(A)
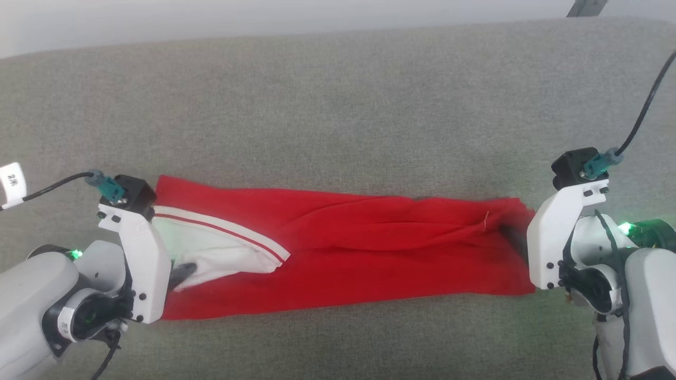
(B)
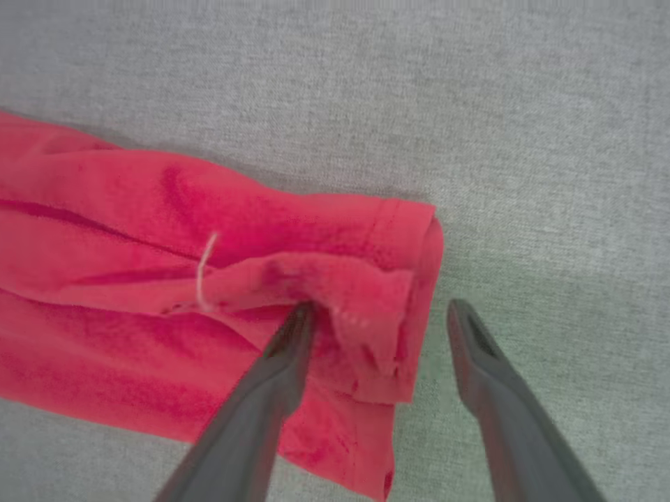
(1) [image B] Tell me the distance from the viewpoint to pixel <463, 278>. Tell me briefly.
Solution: Pixel <463, 278> lies at roughly 12.8 centimetres from the camera.
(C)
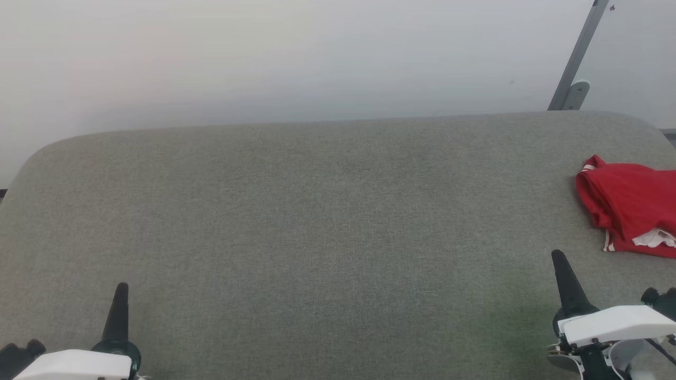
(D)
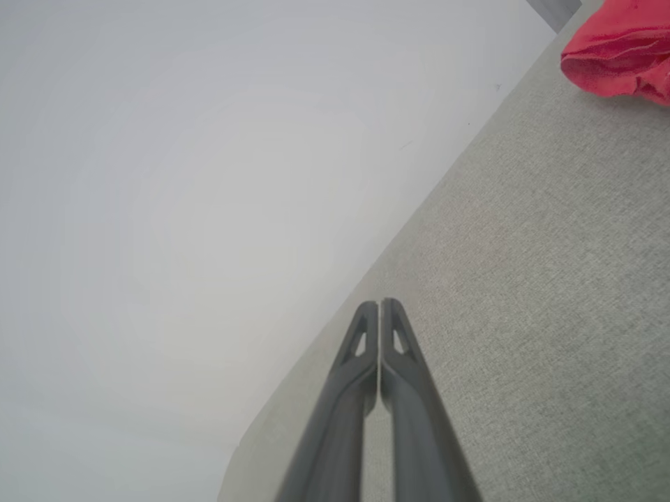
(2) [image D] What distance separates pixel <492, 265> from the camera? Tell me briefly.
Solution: From the lens, pixel <492, 265> is about 23.3 centimetres away.
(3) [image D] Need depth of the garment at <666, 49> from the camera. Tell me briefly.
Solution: Along the camera's viewing axis, the garment at <666, 49> is 14.3 centimetres out.
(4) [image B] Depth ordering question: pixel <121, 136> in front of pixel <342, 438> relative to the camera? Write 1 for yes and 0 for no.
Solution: 0
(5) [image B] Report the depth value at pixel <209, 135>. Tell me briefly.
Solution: The distance from the camera to pixel <209, 135> is 14.8 centimetres.
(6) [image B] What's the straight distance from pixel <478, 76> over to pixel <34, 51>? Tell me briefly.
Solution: A string stretched from pixel <478, 76> to pixel <34, 51> would measure 20.3 centimetres.
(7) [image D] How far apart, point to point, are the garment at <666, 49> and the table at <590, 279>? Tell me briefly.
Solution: The 3D distance between the garment at <666, 49> and the table at <590, 279> comes to 11.9 centimetres.
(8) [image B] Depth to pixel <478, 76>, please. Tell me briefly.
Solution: In camera coordinates, pixel <478, 76> has a depth of 13.0 centimetres.
